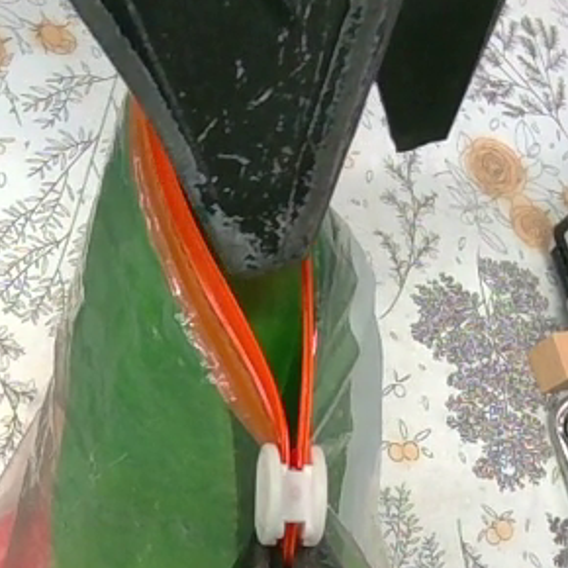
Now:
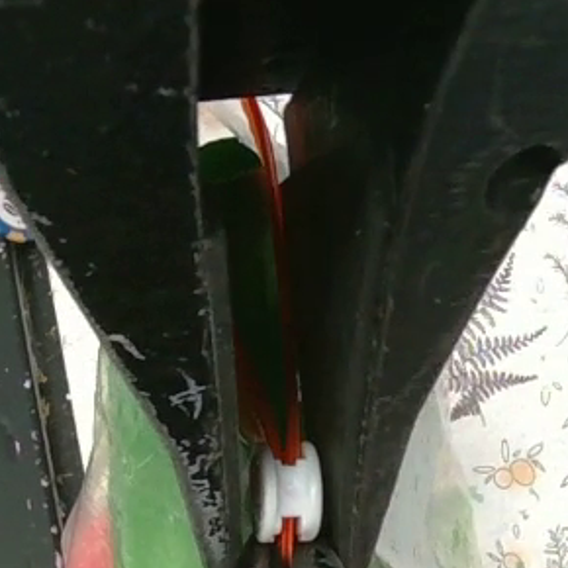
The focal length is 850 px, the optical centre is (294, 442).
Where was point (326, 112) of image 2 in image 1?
moved
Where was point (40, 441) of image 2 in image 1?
out of view
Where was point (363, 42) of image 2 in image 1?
moved
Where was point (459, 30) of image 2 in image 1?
moved
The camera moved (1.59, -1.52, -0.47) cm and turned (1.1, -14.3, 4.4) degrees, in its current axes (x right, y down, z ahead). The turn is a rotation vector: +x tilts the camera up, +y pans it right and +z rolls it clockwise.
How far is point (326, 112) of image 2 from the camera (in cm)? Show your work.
Same point in image 1: it moved, so can't triangulate
Depth by eye ≈ 10.1 cm
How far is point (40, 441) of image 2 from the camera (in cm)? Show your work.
Same point in image 1: out of view, so can't triangulate
Depth by eye ≈ 38.7 cm
